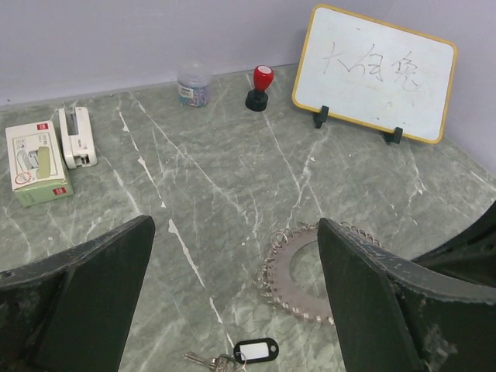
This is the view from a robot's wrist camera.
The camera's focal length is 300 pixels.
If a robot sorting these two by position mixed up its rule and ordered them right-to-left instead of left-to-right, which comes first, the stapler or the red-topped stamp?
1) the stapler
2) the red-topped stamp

2

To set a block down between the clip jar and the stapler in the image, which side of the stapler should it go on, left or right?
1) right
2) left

1

